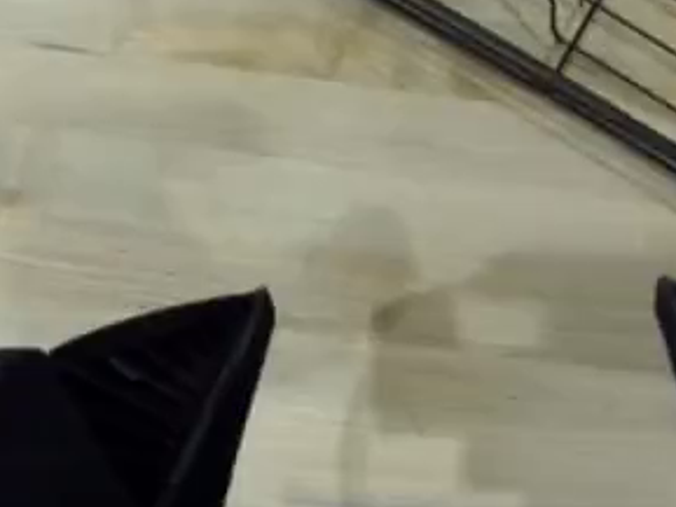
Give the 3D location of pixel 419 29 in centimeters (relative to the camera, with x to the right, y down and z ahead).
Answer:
(4.6, -12.5, 47.2)

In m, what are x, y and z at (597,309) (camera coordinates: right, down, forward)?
(0.141, 0.031, 0.452)

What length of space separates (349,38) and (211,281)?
6.03 inches

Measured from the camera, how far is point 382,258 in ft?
1.528

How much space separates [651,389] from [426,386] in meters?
0.121

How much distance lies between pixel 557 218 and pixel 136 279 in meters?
0.230

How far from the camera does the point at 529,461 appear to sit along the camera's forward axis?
0.451 metres

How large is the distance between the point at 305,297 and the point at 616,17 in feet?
0.758

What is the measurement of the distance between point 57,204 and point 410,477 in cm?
24.0

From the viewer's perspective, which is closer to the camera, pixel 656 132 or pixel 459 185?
pixel 656 132

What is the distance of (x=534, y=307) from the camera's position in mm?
455

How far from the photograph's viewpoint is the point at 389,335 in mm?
463

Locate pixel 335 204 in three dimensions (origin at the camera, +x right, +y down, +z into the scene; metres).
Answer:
(-0.001, -0.027, 0.470)

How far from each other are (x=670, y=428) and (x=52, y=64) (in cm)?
39.0

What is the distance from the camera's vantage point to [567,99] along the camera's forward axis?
0.456 meters

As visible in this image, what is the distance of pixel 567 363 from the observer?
45.2 cm

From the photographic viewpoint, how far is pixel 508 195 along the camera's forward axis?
1.512 ft

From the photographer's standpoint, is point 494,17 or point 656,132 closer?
point 656,132

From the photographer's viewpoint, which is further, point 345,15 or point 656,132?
point 345,15

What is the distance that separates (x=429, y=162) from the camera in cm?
46.6

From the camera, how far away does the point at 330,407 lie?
0.463 metres
